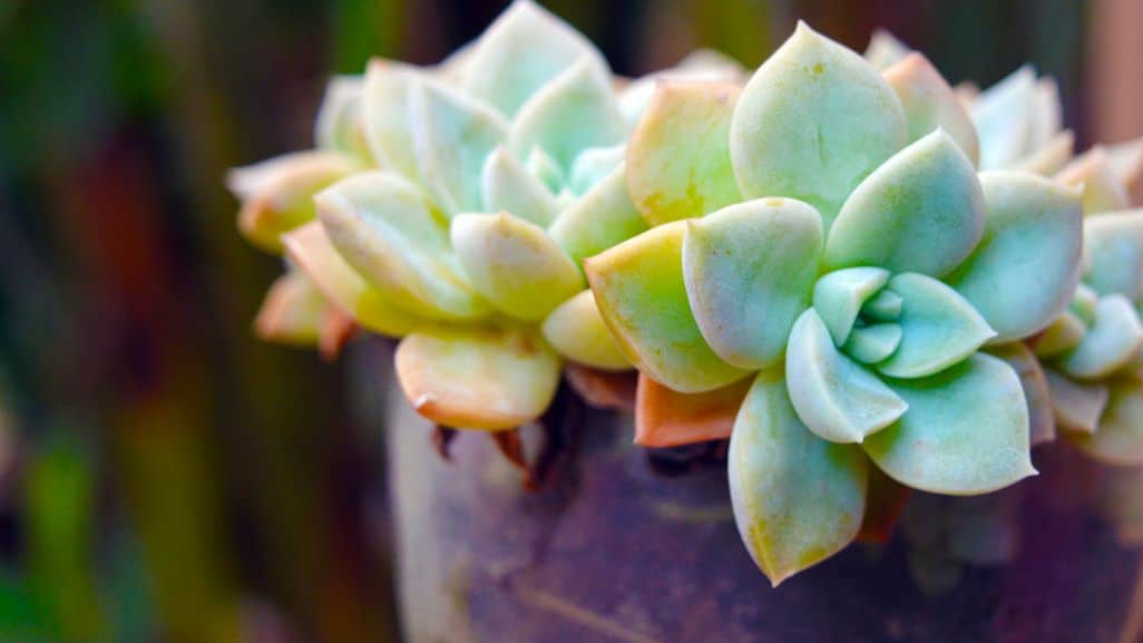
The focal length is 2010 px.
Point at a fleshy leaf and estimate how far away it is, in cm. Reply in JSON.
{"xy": [790, 484], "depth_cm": 28.9}
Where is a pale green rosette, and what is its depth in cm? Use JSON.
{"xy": [838, 285], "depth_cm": 29.1}
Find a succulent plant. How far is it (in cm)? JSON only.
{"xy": [736, 263], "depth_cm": 28.3}
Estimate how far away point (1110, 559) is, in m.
0.34
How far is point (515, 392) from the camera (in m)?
0.31
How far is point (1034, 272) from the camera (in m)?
0.30
